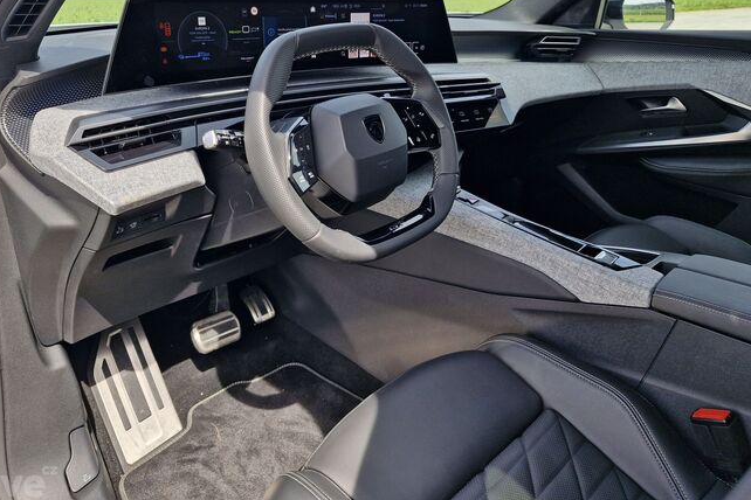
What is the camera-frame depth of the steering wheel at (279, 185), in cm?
78.1
